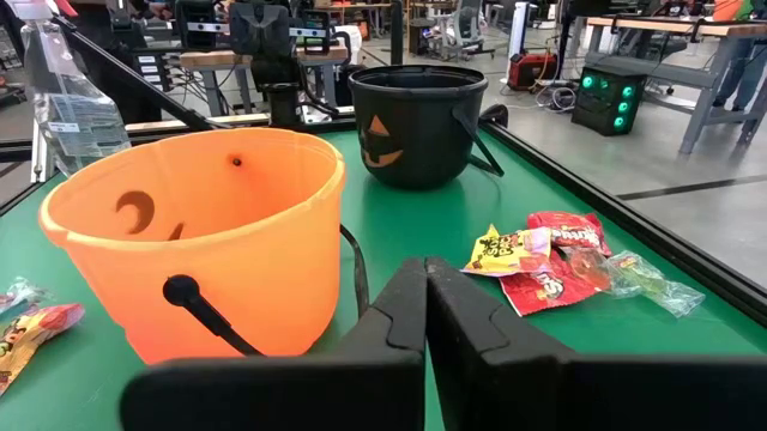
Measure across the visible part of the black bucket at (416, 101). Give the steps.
True span ≈ 15.1 cm
Edges: (360, 135), (478, 115)
Span in pixels = √((478 - 360)² + (135 - 115)²) = 120 px
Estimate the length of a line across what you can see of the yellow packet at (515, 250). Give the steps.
True span ≈ 6.9 cm
Edges: (472, 250), (550, 250)
Span in pixels = 550 - 472 = 78 px
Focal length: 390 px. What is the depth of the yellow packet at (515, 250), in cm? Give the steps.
Distance from the camera = focal length · true span / span in pixels = 390 · 6.9 / 78 = 34.5 cm
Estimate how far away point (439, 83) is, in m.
0.584
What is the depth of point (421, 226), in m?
0.443
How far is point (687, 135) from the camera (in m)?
2.953
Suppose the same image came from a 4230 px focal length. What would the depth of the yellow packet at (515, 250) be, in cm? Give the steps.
Distance from the camera = focal length · true span / span in pixels = 4230 · 6.9 / 78 = 374.2 cm
